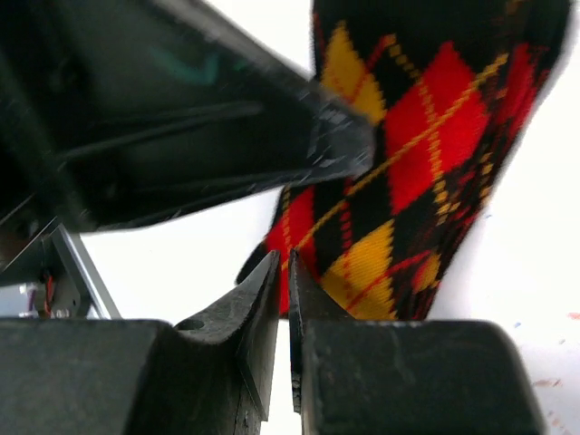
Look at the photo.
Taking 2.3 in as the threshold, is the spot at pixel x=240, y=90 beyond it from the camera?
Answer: Yes.
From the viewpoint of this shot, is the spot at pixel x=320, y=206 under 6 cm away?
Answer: No.
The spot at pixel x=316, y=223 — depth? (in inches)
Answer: 5
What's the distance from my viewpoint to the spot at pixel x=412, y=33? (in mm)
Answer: 122
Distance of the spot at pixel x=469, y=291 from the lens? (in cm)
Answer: 14
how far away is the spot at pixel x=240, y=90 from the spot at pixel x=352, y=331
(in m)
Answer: 0.07
